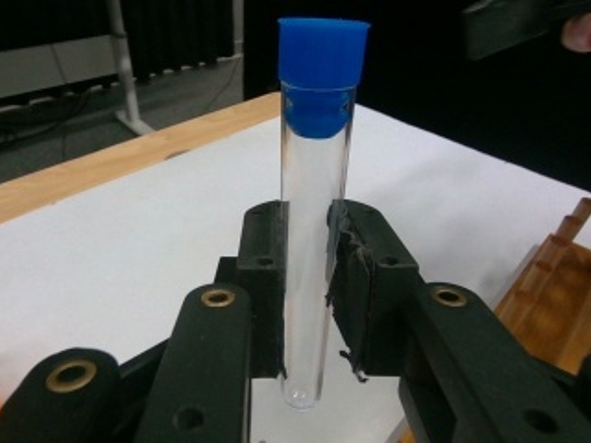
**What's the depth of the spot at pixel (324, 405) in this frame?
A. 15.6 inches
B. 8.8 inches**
B

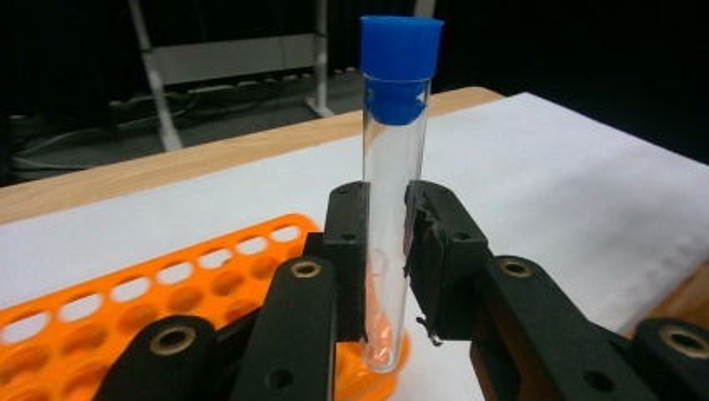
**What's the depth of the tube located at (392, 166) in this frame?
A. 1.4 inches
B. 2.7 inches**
B

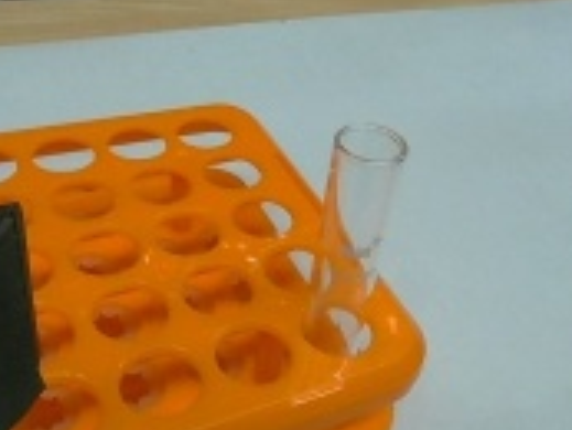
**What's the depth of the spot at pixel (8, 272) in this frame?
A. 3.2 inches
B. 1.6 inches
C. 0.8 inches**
A

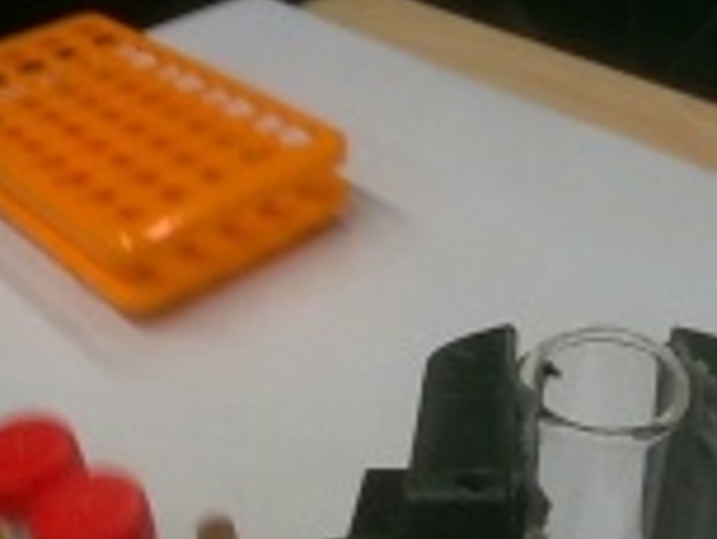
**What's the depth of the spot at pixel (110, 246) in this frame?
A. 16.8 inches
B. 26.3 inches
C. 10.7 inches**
A

